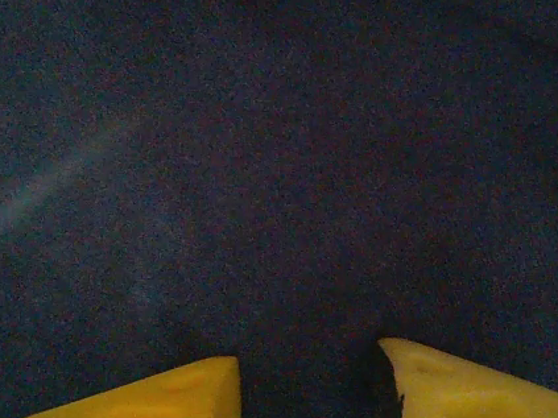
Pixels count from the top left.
Along the camera's viewing axis, the point at 455,41 is 83 millimetres out.
The segment joining the point at 323,293 and the point at 36,86 has a length of 63 millimetres.
Relative to the camera, the point at 36,86 sits at a depth of 92 millimetres.
In this image, the depth of the point at 219,149 is roughly 89 millimetres.
